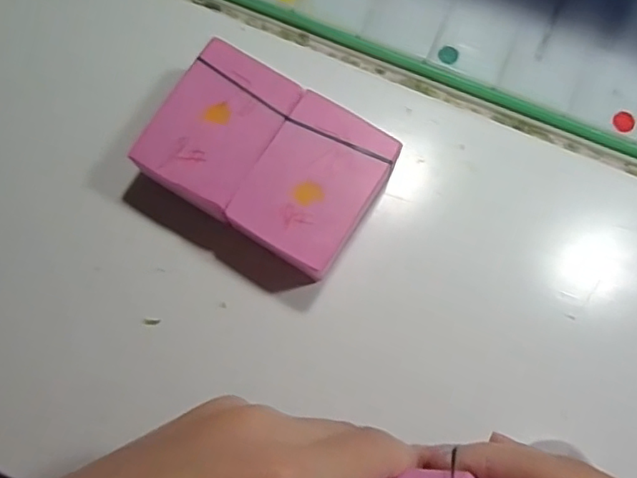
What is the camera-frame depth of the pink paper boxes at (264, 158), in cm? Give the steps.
Edge pixels: (169, 93), (365, 215)
Actual span parallel to the image plane ≈ 11.2 cm
Span in pixels = √((365 − 169)² + (215 − 93)²) = 231 px
Focal length ≈ 570 px
Depth = focal length × actual span / span in pixels = 570 × 11.2 / 231 = 27.6 cm
